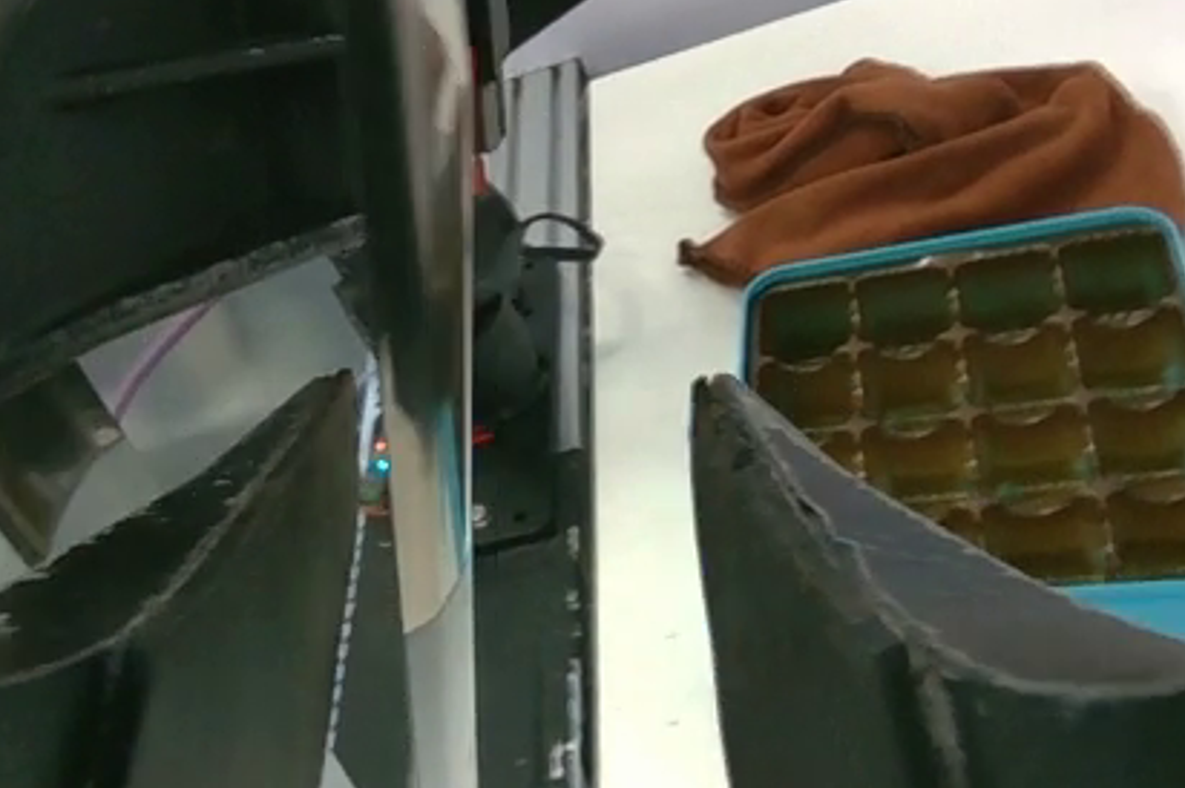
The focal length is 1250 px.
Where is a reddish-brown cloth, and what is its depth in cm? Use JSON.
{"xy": [884, 153], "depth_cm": 62.1}
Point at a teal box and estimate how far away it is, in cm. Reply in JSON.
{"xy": [985, 360], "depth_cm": 51.0}
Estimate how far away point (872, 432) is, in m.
0.501
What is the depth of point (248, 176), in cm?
15.1
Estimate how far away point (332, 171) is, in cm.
15.7
